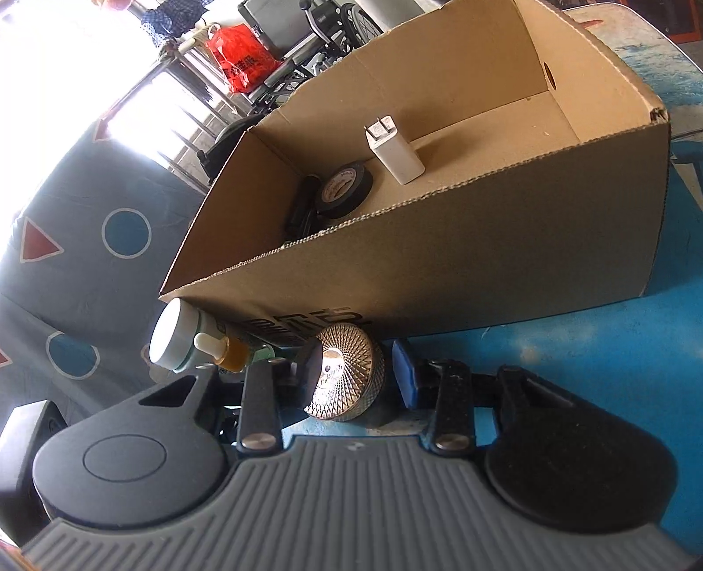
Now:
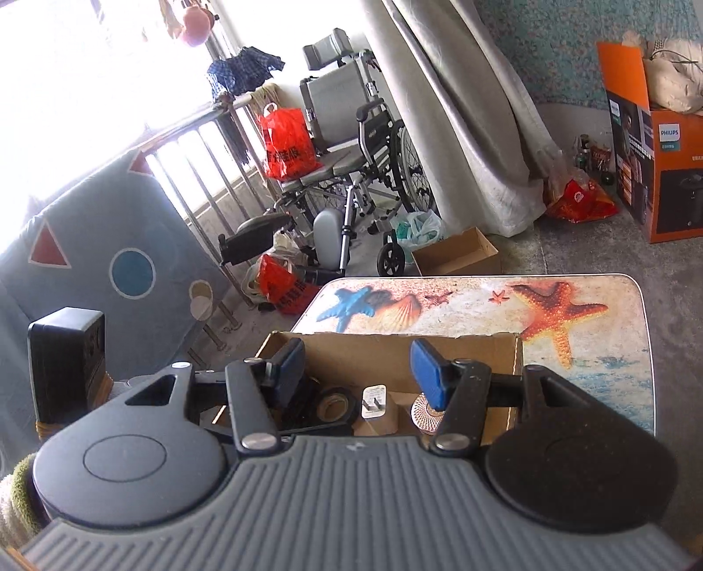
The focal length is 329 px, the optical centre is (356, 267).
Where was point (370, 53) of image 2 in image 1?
out of view
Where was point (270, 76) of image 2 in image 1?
[206, 9]
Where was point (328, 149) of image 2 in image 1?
[285, 56]
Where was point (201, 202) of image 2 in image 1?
[178, 148]
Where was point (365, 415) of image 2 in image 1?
[372, 143]
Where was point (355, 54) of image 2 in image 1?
out of view
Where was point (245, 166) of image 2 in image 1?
[210, 102]
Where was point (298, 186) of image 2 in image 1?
[264, 90]
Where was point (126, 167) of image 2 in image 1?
[91, 138]
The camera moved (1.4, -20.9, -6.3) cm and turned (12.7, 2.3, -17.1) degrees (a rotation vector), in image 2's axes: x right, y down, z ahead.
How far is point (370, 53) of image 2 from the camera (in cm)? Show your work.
Same point in image 1: out of view, so can't triangulate
Depth ≈ 149.6 cm
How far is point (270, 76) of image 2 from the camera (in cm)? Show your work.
Same point in image 1: (206, 9)
Lens distortion: too large to triangulate
Depth ≈ 142.9 cm
